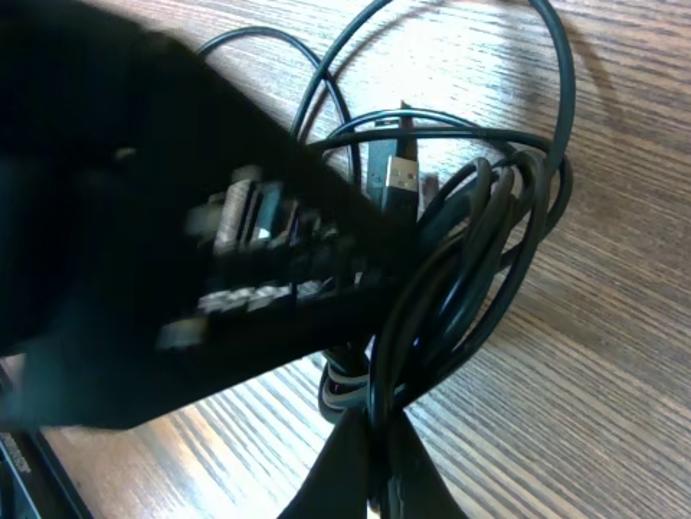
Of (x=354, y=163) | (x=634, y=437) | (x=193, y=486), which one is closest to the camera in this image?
(x=634, y=437)

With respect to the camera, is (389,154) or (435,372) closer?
(435,372)

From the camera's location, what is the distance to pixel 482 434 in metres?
0.16

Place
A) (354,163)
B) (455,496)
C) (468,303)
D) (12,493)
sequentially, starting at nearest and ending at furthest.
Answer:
(468,303) → (455,496) → (354,163) → (12,493)

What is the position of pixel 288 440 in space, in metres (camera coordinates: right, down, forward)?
(-0.026, 0.084, 0.219)

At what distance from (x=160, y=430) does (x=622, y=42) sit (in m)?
0.29

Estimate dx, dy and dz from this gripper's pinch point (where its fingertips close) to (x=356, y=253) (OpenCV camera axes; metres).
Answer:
(-0.004, -0.036, 0.007)

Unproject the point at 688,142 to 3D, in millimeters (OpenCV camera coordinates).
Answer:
(99, -34, 127)

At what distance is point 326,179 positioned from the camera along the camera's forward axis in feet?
0.29

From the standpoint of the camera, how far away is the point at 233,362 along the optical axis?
0.301ft

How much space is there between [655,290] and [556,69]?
78 millimetres

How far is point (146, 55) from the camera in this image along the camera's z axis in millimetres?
66

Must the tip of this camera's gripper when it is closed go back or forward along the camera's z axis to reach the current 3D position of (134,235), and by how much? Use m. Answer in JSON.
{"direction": "back", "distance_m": 0.022}

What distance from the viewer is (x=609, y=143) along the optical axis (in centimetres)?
14.0

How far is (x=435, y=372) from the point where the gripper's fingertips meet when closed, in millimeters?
21

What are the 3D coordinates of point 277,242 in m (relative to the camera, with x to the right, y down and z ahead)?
(-0.013, -0.003, 0.092)

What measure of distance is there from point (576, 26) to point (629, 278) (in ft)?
0.27

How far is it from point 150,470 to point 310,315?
24.4 cm

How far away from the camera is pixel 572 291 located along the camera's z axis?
0.478 ft

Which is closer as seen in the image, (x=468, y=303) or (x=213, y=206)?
(x=213, y=206)

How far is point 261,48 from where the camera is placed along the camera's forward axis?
0.24 m

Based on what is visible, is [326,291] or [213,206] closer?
[213,206]

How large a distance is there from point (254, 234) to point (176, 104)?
2.7 centimetres

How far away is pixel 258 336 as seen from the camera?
0.308ft

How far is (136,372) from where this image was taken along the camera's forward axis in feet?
0.27

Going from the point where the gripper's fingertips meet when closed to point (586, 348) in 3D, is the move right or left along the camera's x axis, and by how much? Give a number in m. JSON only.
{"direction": "right", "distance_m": 0.070}
